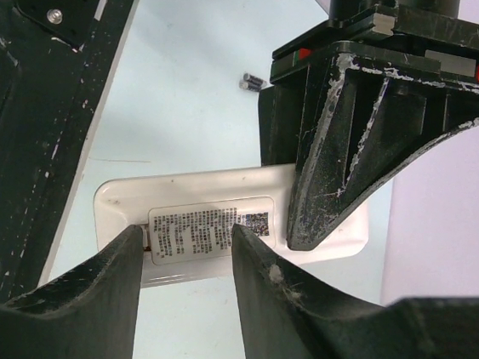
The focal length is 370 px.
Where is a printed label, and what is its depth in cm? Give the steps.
Position in the image: (191, 228)
Endpoints: (149, 237), (272, 224)
Size in the image = √((272 − 149)² + (237 − 224)²) = 124 px
True size ≈ 5.5 cm
Depth = focal length × true size ÷ size in the image = 370 × 5.5 ÷ 124 = 16.4 cm
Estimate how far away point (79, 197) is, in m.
0.374
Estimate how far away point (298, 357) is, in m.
0.061
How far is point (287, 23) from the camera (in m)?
0.605
